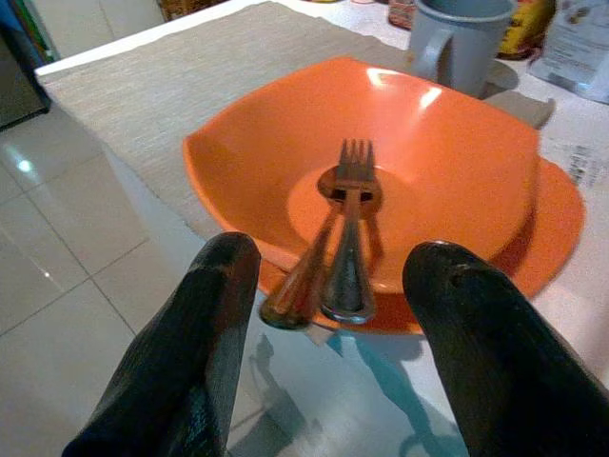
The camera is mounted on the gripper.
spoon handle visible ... Y
